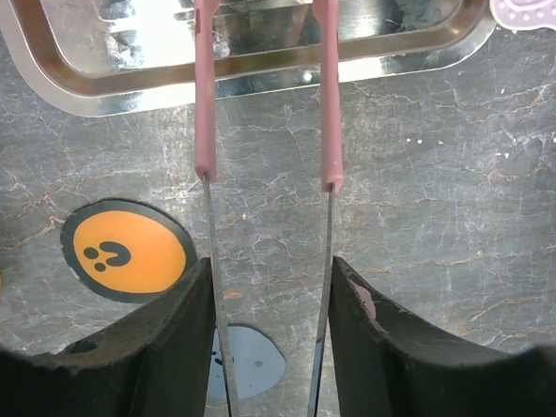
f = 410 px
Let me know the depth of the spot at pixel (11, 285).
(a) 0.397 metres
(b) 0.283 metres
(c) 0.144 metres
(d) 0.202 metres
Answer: (b)
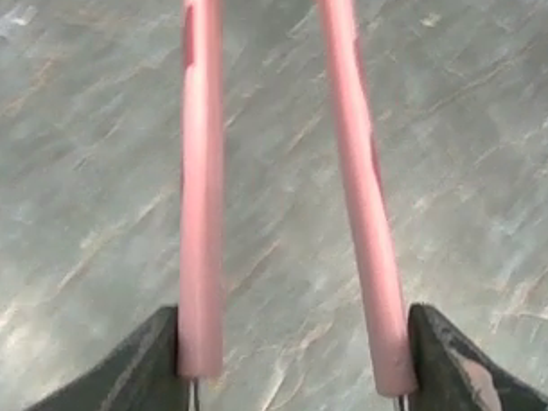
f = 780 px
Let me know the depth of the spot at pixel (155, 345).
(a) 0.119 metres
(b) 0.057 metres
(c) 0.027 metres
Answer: (a)
